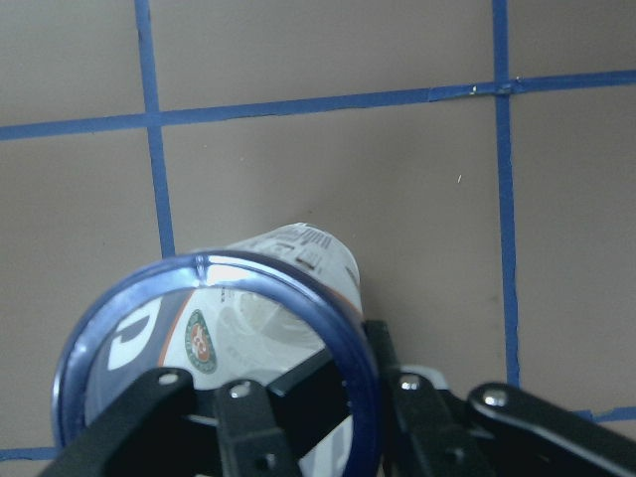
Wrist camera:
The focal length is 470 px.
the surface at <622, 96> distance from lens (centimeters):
31
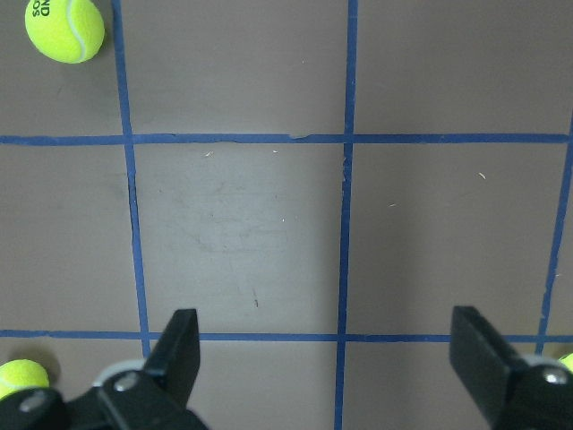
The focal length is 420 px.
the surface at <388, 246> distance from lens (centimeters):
47
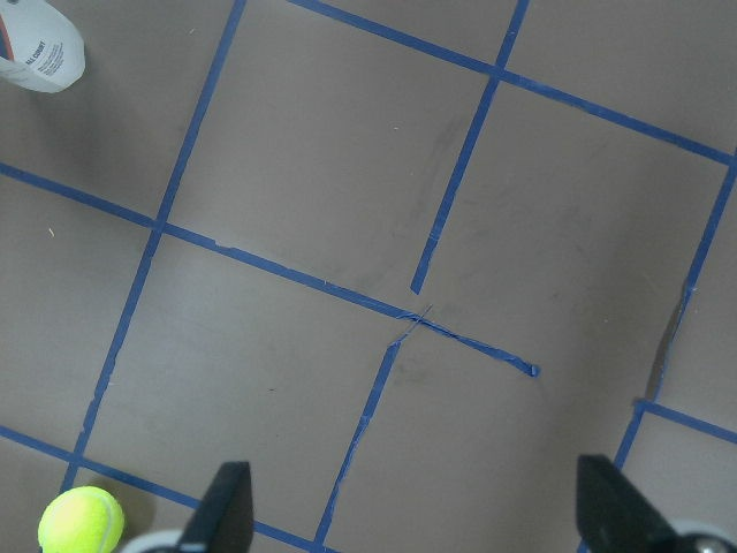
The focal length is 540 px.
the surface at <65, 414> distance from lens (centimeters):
50
